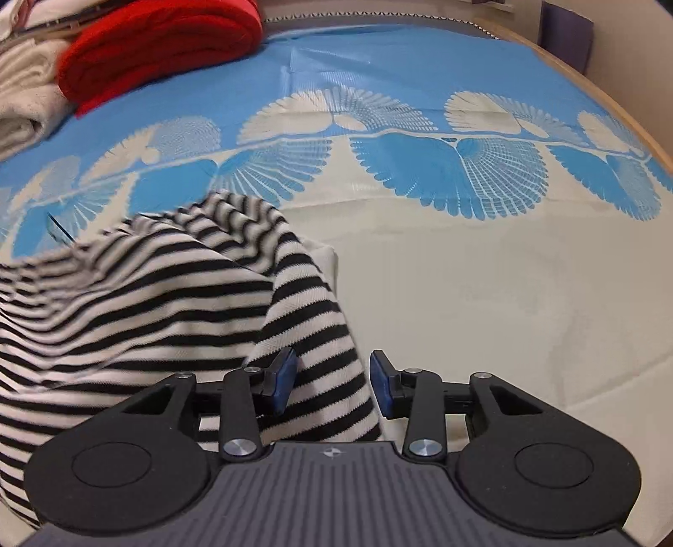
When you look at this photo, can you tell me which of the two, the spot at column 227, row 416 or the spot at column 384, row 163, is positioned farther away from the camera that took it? the spot at column 384, row 163
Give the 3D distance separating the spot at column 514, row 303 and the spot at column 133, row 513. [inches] 10.4 inches
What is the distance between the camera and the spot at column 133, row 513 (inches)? 1.3 inches
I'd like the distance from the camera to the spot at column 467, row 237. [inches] 10.4 inches
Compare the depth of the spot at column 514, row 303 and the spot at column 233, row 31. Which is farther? the spot at column 233, row 31
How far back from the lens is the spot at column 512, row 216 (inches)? 11.0 inches
